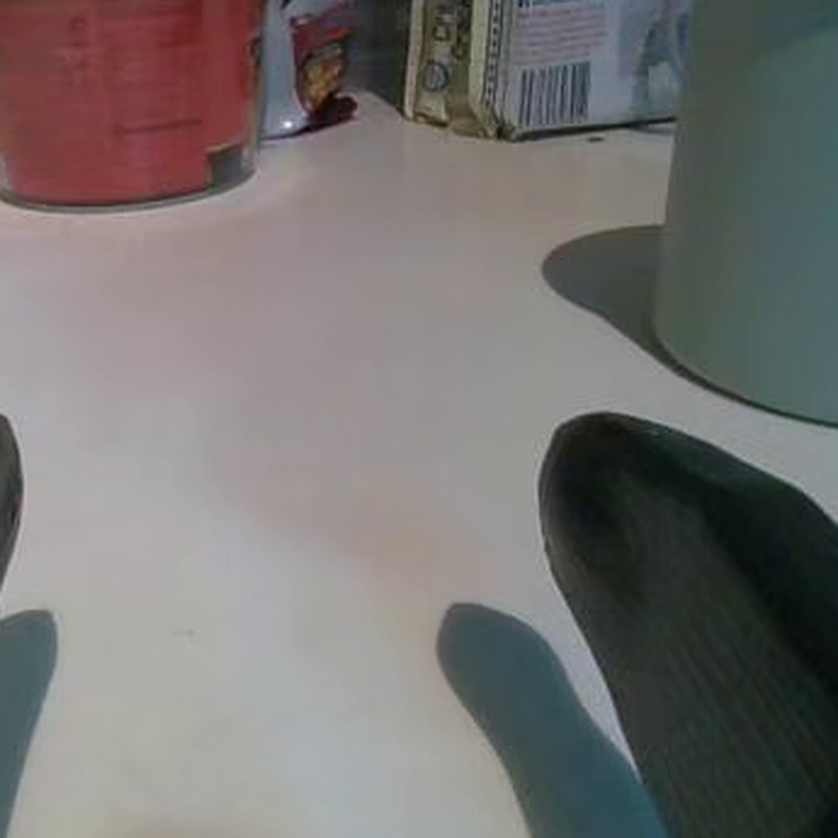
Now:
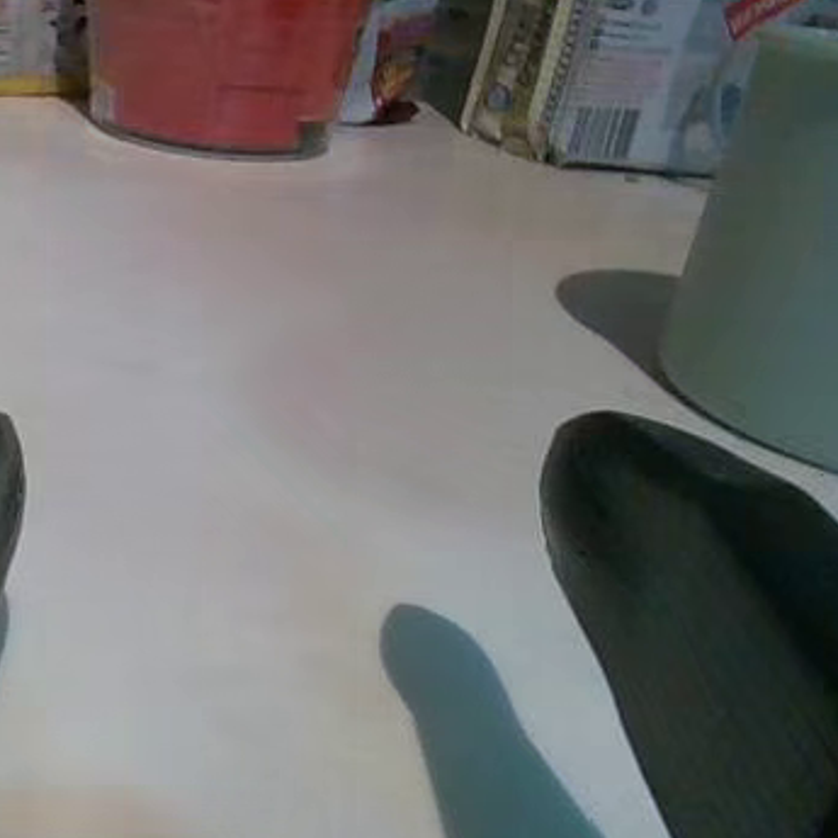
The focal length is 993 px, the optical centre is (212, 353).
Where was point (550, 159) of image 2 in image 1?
[501, 133]
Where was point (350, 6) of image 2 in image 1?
[238, 17]
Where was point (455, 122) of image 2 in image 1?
[399, 109]
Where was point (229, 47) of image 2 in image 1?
[109, 90]
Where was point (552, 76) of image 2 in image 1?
[486, 45]
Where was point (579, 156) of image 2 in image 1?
[533, 125]
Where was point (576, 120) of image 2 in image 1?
[522, 86]
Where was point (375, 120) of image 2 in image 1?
[308, 126]
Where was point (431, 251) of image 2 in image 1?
[353, 282]
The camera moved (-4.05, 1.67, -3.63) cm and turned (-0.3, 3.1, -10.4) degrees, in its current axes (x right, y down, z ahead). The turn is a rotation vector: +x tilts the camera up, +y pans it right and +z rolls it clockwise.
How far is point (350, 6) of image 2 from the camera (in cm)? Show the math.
Same point in image 1: (238, 17)
Lens distortion: small
Corrected for the turn = (238, 17) rotated by (0.3, -3.1, 10.4) degrees = (245, 17)
Parallax in x = 245 - 350 = -105 px
Pixels from centre = 245 - 212 = 33 px
Depth = (focal length * move right - pixels from centre * move ahead) / parallax = (993 * (-4.05) - 33 * (-3.63)) / (-105) = (-4021.65 - (-119.79)) / (-105) = -3901.86 / (-105) = 37.2 cm
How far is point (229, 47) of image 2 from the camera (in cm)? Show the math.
Same point in image 1: (109, 90)
Lens distortion: small
Corrected for the turn = (109, 90) rotated by (0.3, -3.1, 10.4) degrees = (105, 64)
Parallax in x = 105 - 229 = -124 px
Pixels from centre = 105 - 212 = -107 px
Depth = (focal length * move right - pixels from centre * move ahead) / parallax = (993 * (-4.05) - (-107) * (-3.63)) / (-124) = (-4021.65 - 388.41) / (-124) = -4410.06 / (-124) = 35.6 cm
